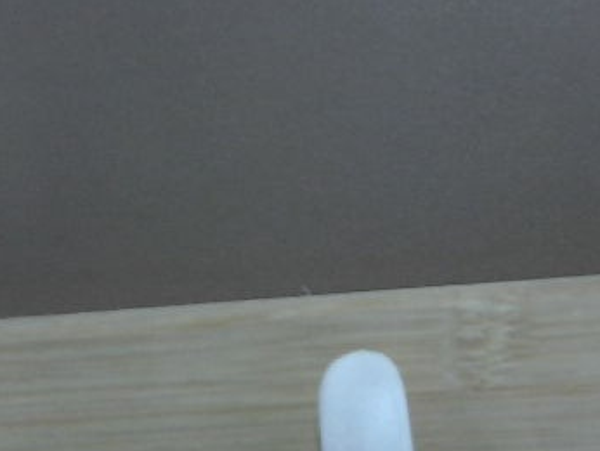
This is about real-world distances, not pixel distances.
range the point at (522, 165) to the point at (413, 163) = 24 millimeters
distance the point at (543, 342) to the point at (311, 122) = 70 millimeters
measured depth of the point at (413, 163) = 179 millimeters
distance camera to the point at (522, 165) = 176 millimeters
farther of the point at (543, 342) and the point at (158, 32) = the point at (158, 32)
